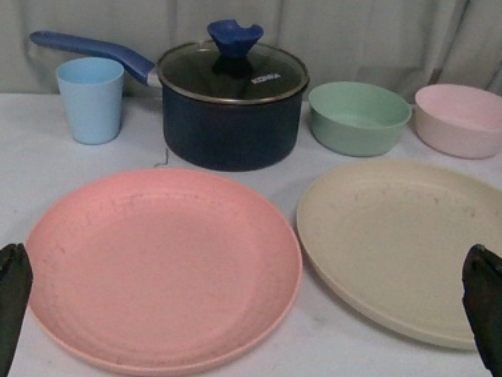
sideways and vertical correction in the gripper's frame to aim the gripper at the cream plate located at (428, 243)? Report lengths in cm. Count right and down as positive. (20.9, 25.3)
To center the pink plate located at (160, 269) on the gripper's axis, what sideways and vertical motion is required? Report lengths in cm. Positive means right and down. (-3.1, 25.3)
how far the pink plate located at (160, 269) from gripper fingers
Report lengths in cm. 36.2
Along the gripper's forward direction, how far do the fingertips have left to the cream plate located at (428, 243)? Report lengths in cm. 28.8
